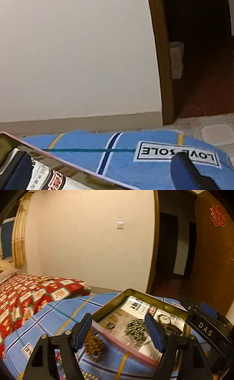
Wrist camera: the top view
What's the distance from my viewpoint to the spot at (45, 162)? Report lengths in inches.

8.0in

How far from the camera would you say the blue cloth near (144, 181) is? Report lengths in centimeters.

19.0cm

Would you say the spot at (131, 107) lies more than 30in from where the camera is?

yes

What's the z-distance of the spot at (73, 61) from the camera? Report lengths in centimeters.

120.2cm

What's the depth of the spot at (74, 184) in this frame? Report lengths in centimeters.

19.0cm

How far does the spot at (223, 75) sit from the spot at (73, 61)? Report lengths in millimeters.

1338mm

